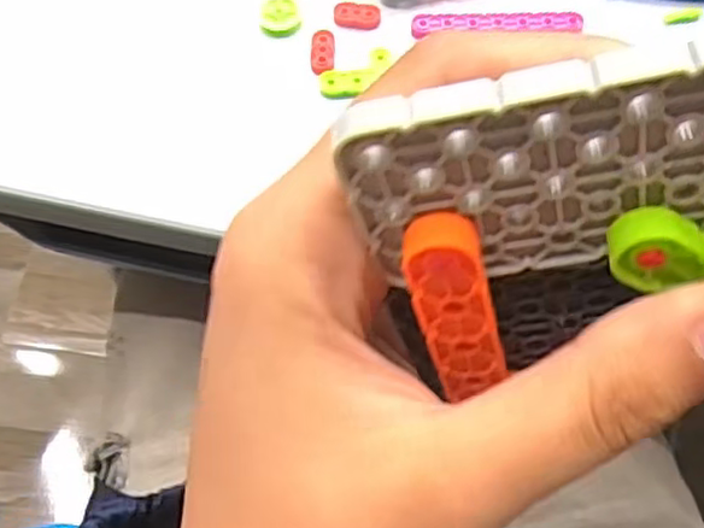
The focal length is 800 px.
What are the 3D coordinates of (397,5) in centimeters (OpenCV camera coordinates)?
(2.4, -13.4, 41.3)

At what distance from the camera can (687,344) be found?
4.51 inches

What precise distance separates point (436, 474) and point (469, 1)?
1.116 ft

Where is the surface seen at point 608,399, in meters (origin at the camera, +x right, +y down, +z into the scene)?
(0.038, 0.020, 0.117)

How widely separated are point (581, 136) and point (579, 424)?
0.043m

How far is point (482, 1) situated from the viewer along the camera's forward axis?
0.412 m

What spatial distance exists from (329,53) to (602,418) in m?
0.315

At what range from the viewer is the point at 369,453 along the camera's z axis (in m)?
0.127

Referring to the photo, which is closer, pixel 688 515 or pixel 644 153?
pixel 644 153

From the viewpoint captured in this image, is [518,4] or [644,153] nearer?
[644,153]

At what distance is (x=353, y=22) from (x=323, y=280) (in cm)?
30.7

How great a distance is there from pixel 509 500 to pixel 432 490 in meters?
0.012

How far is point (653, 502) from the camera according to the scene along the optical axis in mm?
421

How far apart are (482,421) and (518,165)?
0.040m

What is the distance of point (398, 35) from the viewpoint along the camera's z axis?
1.331ft

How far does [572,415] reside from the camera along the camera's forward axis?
0.118m

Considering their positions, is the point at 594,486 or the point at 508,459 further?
the point at 594,486

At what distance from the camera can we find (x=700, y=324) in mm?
114

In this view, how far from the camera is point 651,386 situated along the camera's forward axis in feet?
0.380

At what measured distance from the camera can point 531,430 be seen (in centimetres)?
12.0

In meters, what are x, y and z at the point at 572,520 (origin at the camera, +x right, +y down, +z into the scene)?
(0.119, 0.139, 0.427)
